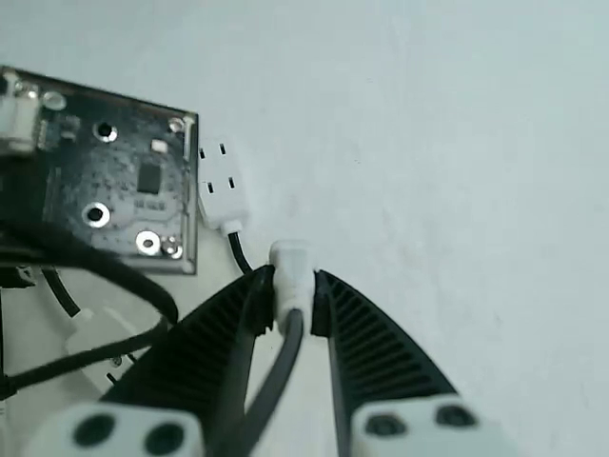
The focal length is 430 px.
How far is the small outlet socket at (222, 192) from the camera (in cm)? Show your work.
Physical span ≈ 5.7 cm
Edges: (219, 137), (225, 234)
Span in pixels = √((225 − 219)² + (234 − 137)²) = 97 px
Distance = focal length × physical span / span in pixels = 430 × 5.7 / 97 = 25.3 cm
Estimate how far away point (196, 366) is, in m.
0.090
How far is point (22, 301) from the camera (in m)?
0.231
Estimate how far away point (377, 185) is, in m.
0.267
